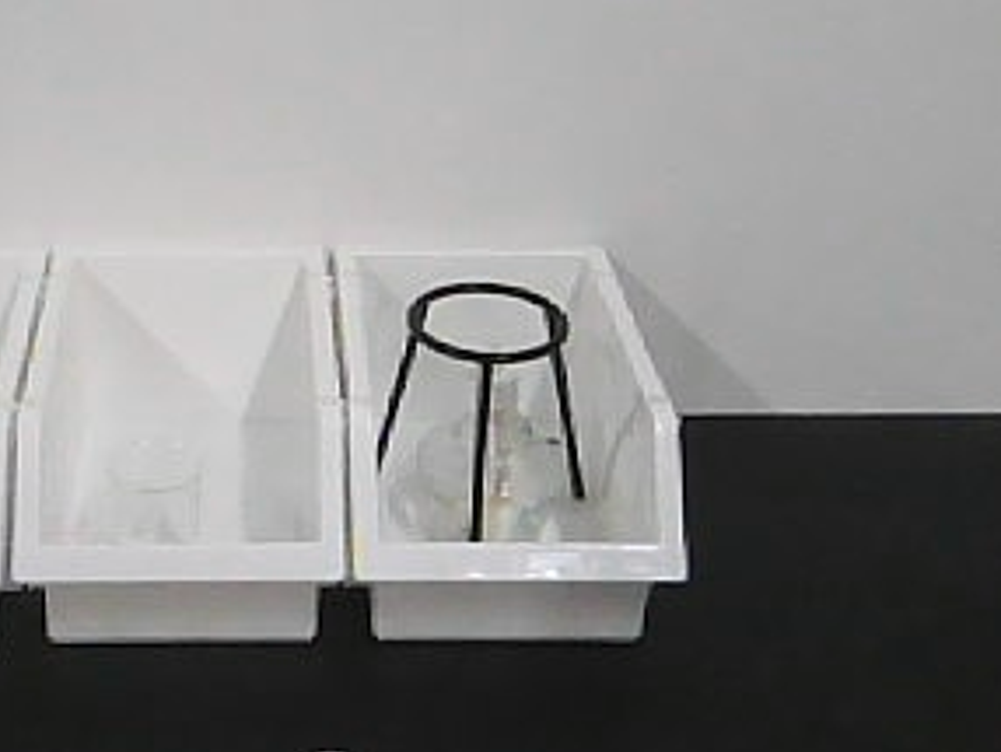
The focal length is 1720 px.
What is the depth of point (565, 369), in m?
0.98
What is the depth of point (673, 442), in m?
0.81
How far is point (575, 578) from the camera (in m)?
0.80
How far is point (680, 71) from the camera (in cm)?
93.5
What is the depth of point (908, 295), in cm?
100.6
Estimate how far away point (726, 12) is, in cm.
92.5
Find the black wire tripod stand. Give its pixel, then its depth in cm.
(488, 320), 98.1 cm
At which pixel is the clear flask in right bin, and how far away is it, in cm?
(495, 470), 89.8 cm
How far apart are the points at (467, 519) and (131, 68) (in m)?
0.30
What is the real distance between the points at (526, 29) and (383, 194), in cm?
12.2
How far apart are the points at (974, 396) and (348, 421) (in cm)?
44.6
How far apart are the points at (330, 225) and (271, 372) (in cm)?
9.4
